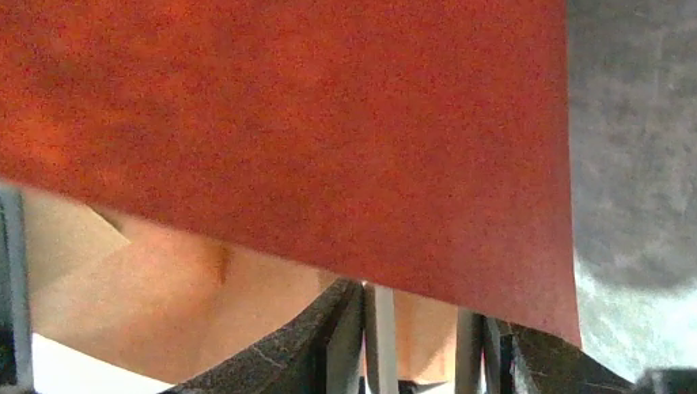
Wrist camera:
i need the depth for the surface at 30,299
Roughly is fine.
20 cm.
i need the depth for the surface at 673,128
Roughly is fine.
17 cm.
i need the depth for the surface at 665,93
Roughly is fine.
17 cm.
i need the depth for the surface at 332,326
Roughly is fine.
11 cm.
i need the depth for the surface at 14,360
Roughly is fine.
20 cm.
i need the depth for the surface at 654,230
Roughly is fine.
20 cm.
